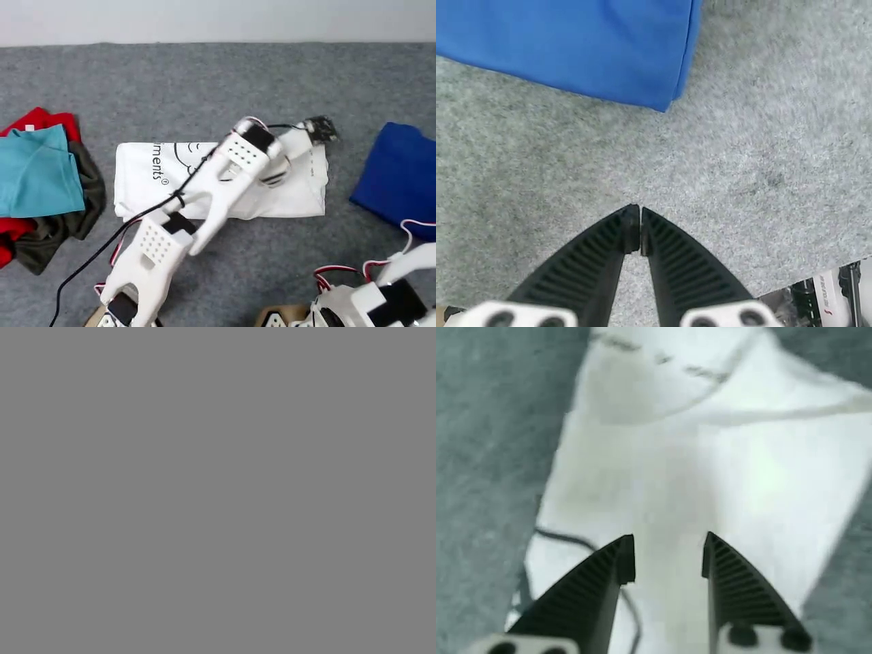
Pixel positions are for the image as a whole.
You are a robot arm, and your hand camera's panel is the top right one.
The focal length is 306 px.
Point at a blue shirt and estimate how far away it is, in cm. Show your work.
Pixel: (572, 41)
Endpoints: (441, 56), (691, 56)
Size in pixels = 691 - 441 = 250 px
Actual size: about 14.1 cm
Distance from the camera = focal length * actual size / size in pixels = 306 * 14.1 / 250 = 17.3 cm
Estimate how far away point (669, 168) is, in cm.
22.6
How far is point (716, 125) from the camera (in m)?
0.22
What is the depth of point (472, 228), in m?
0.22
